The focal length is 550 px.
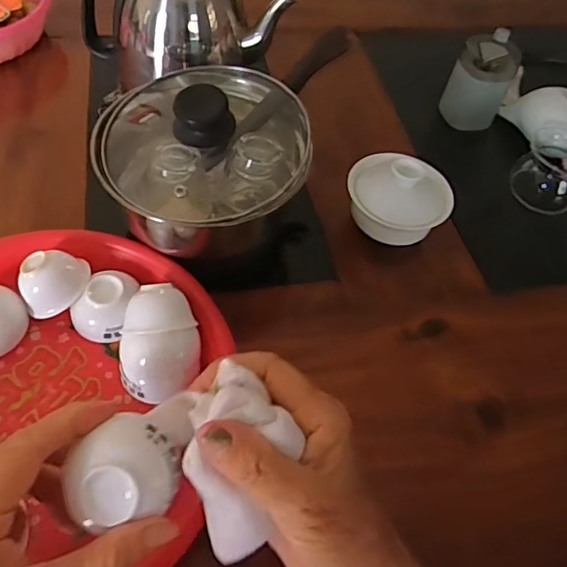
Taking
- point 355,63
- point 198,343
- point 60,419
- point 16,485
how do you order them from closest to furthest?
1. point 16,485
2. point 60,419
3. point 198,343
4. point 355,63

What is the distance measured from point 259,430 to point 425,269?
270 millimetres

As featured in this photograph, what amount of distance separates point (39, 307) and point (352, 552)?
262mm

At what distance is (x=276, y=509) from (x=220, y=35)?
40.6 centimetres

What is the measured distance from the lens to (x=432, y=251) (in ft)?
1.598

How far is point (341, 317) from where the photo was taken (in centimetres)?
42.9

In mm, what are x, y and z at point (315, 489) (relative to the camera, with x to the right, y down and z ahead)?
(14, 90, 256)

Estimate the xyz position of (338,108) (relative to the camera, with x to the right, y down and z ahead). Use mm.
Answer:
(61, -196, 596)

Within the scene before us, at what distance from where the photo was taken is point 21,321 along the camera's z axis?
0.385 metres

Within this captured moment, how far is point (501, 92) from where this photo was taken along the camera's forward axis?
0.547 meters

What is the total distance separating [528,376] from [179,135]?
0.309 m

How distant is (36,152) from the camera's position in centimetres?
48.9

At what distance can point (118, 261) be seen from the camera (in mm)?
410

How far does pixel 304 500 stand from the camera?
0.249m

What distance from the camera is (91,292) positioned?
387 mm

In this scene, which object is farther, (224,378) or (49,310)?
(49,310)

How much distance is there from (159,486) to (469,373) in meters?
0.249

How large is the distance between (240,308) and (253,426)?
18.2cm

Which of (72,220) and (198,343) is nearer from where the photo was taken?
(198,343)

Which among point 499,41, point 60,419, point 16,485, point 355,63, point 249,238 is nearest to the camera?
point 16,485

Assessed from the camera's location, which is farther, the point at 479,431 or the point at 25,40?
the point at 25,40

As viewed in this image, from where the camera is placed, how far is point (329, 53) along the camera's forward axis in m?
0.430

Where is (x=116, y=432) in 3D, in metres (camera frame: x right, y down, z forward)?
(-0.077, 0.068, 0.259)
